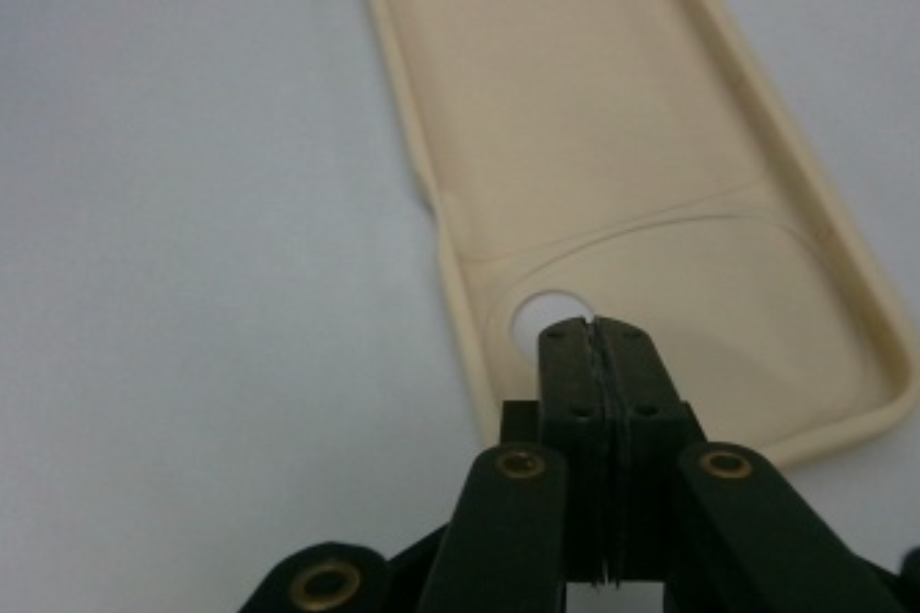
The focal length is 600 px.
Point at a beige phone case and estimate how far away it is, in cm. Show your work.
Pixel: (625, 186)
Endpoints: (442, 267), (819, 171)
Size in the image = sqrt((819 - 442)**2 + (267 - 171)**2) = 389 px
True size ~ 8.7 cm
Depth = focal length * true size / size in the image = 600 * 8.7 / 389 = 13.4 cm
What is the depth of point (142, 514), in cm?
11.7
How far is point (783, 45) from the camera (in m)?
0.15
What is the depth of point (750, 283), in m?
0.13
